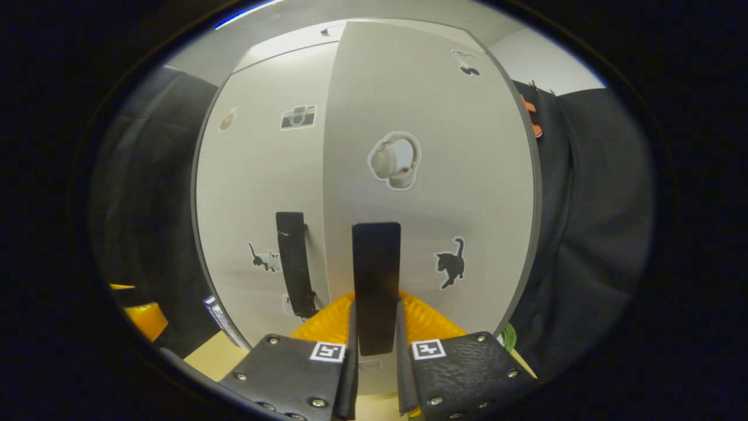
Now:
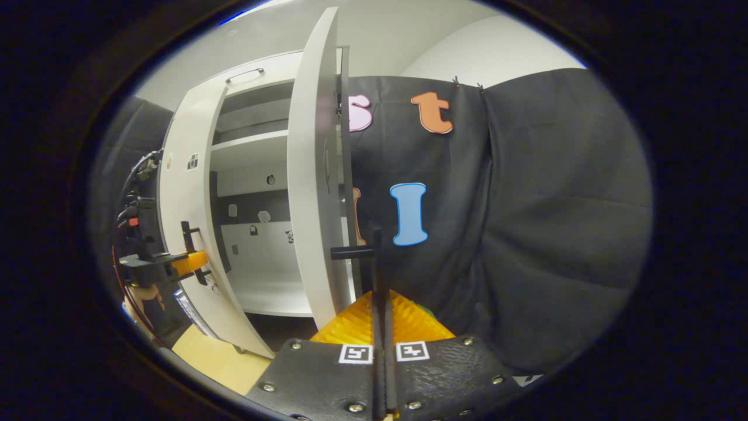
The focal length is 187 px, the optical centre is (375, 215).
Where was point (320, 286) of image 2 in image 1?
moved
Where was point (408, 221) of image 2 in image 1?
hidden
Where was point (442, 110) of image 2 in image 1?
[531, 113]
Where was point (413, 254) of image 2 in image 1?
hidden
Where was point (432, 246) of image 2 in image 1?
hidden
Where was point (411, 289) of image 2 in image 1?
hidden
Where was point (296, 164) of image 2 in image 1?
moved
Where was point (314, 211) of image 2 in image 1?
moved
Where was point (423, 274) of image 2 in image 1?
hidden
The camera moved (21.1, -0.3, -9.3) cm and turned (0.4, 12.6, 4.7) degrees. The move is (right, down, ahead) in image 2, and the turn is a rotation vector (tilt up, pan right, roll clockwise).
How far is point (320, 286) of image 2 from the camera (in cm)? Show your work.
In image 1: it moved, so can't triangulate
Estimated depth ≈ 11.5 cm
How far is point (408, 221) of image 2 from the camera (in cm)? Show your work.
In image 1: hidden, so can't triangulate
Estimated depth ≈ 75.9 cm
